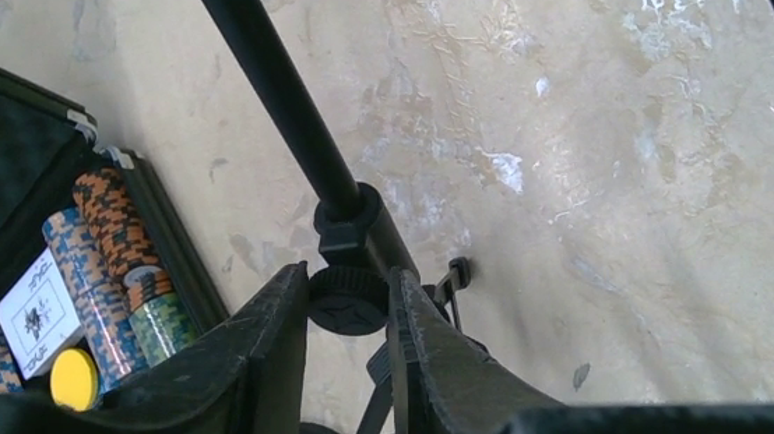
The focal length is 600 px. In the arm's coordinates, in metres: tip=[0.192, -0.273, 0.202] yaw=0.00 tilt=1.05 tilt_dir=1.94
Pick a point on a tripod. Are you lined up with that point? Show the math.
Tripod: at (345, 222)
Going straight down, the gripper lands at: (348, 283)
Error right in the picture ~ -0.003 m
Error up in the picture ~ 0.016 m
Picture right, in the arm's axes = (cos(yaw), sin(yaw)) = (cos(0.00), sin(0.00)) = (1.000, 0.000)
Picture up, in the arm's axes = (-sin(yaw), cos(yaw)) = (0.000, 1.000)
Move = error right * picture right + error up * picture up = -0.003 * (1.000, 0.000) + 0.016 * (0.000, 1.000) = (-0.003, 0.016) m
Target = tip + move = (0.192, -0.273) + (-0.003, 0.016) = (0.189, -0.257) m
Length of the move = sqrt((-0.003)**2 + 0.016**2) = 0.016 m
Lined up (within 0.02 m)? 0.016 < 0.02, so yes
